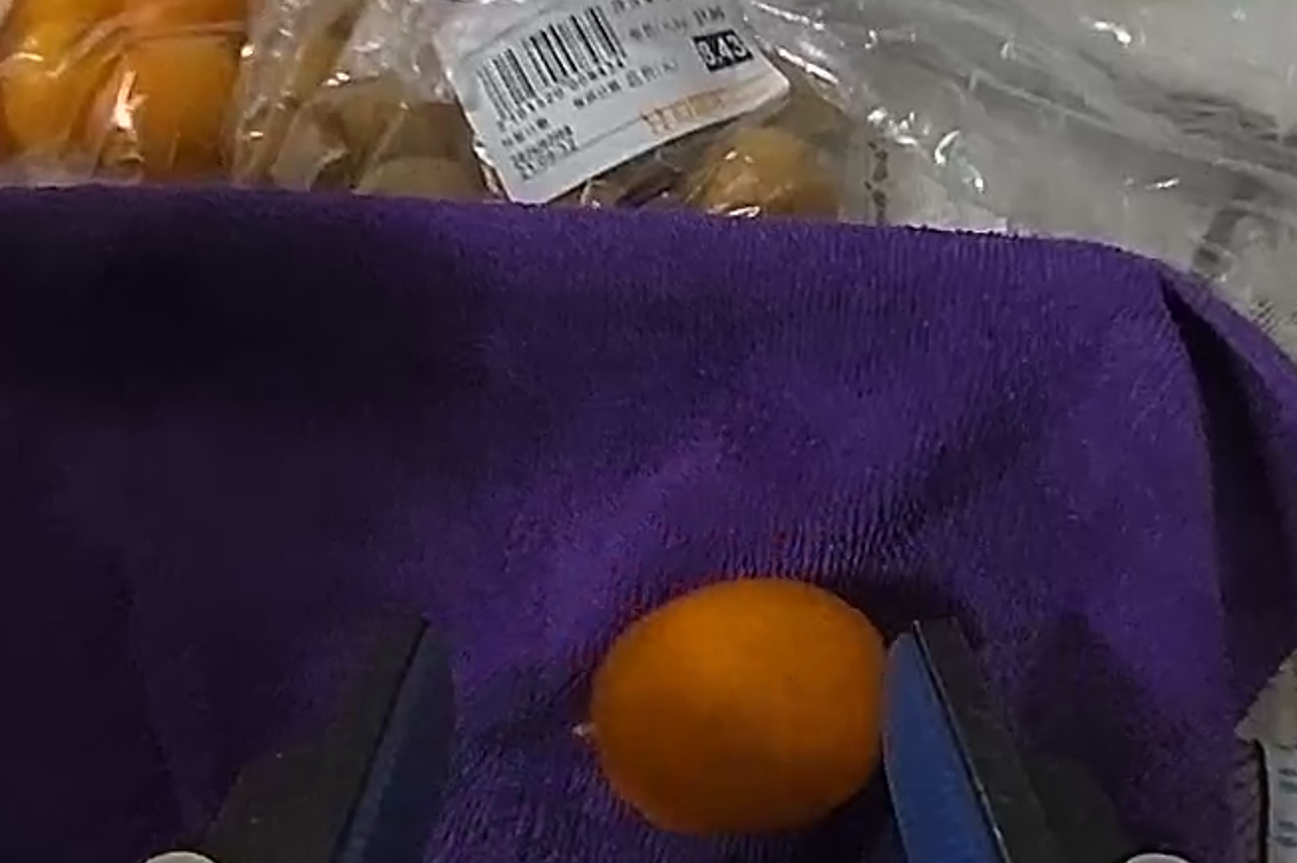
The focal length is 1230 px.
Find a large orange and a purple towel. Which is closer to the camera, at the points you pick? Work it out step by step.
Large orange: pixel (737, 712), depth ≈ 13.5 cm
Purple towel: pixel (172, 434), depth ≈ 19.2 cm
Depths: 13.5 < 19.2
Closer: large orange
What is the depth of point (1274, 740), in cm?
15.0
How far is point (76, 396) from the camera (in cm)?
19.7
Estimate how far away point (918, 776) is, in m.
0.100
